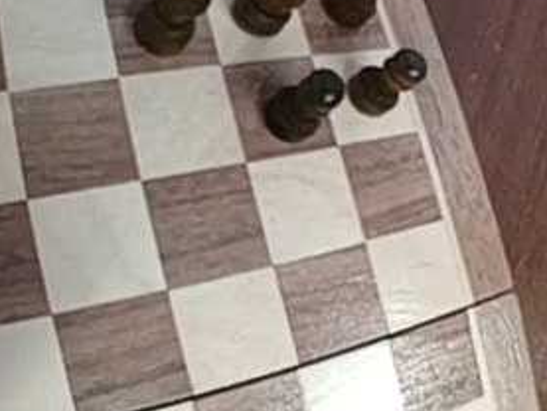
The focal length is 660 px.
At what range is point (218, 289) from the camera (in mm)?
176

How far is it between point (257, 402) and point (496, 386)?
8.3 centimetres

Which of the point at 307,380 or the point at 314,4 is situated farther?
the point at 314,4

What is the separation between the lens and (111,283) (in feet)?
0.541

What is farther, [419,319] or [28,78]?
[419,319]

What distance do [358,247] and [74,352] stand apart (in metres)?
0.086

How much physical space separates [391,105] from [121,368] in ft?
0.364

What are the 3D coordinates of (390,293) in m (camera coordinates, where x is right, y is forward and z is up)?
(0.035, 0.196, -0.026)

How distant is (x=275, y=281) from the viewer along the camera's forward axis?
0.599 feet

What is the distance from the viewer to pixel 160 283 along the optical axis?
17.0 centimetres

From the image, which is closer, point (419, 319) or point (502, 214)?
point (419, 319)

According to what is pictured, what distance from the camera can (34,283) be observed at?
157 mm

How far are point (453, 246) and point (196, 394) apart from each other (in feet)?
0.310

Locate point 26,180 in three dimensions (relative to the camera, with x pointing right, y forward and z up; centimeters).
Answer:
(-6.3, 16.1, 0.6)

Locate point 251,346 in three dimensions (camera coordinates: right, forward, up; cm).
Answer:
(-0.6, 17.6, -3.8)

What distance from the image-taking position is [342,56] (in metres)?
0.207

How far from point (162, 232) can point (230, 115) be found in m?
0.039

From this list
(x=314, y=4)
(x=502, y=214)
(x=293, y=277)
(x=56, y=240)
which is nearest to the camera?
(x=56, y=240)

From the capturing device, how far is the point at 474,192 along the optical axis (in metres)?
0.217

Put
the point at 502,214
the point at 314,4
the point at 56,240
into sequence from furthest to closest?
the point at 502,214 > the point at 314,4 > the point at 56,240

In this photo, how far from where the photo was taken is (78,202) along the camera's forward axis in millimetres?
166

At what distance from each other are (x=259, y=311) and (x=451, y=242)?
0.228 feet

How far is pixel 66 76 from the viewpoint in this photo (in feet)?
0.560
